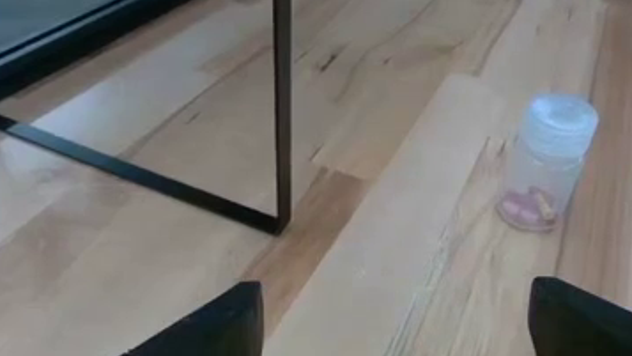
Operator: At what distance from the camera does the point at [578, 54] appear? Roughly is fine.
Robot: 45 cm
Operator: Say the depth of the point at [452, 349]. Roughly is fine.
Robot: 22 cm
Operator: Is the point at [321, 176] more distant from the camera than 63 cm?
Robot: no
